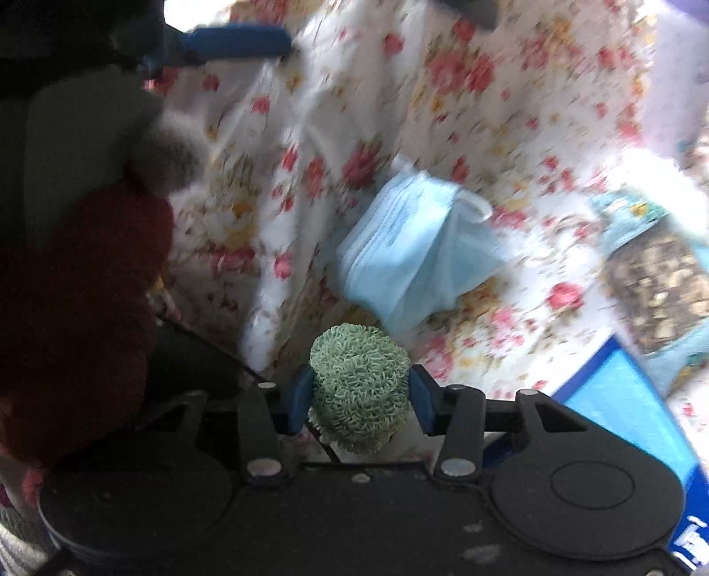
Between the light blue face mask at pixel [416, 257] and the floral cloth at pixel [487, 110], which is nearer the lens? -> Should be the light blue face mask.
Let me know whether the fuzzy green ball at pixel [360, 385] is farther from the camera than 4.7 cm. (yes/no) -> yes
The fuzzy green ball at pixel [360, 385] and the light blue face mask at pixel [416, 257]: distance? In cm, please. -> Looks like 6.8 cm.
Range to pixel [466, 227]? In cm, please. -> The depth is 16.6 cm.
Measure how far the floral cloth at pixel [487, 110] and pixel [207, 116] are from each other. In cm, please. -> The distance is about 16.9 cm.
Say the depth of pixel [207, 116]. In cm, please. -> About 13.0 cm.
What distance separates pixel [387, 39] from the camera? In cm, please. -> Estimated at 13.3 cm.
